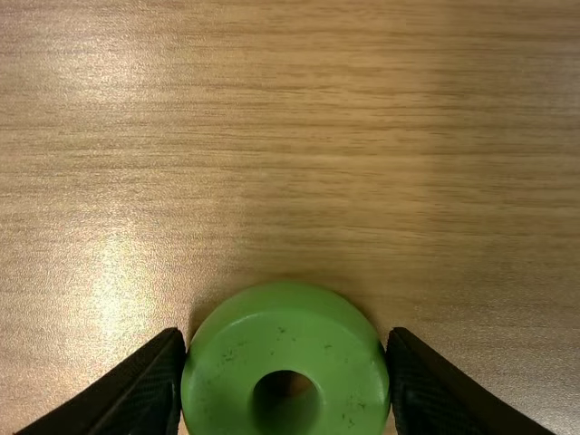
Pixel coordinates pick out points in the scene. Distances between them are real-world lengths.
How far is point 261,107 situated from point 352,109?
0.082 ft

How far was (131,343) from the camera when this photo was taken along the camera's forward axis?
0.333 feet

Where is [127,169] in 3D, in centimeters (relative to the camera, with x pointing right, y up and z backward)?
(-4.3, 1.4, -9.7)

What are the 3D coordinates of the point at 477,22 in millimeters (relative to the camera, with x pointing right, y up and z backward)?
(52, 53, -93)

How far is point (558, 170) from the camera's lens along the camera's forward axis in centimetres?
9.7

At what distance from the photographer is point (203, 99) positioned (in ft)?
0.313

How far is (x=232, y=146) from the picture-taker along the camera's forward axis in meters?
0.096

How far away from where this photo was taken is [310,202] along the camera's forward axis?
3.85 inches

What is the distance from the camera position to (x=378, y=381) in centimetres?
8.2

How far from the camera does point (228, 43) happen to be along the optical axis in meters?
0.094

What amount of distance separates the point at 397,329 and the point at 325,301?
20 mm

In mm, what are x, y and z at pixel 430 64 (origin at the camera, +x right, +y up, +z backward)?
(40, 42, -94)

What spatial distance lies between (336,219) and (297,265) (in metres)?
0.017

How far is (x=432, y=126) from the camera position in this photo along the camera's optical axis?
0.096m

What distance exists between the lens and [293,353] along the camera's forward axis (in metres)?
0.081

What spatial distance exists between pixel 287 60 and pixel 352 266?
0.059m

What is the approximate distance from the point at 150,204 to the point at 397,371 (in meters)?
0.077

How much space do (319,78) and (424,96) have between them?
0.029 metres
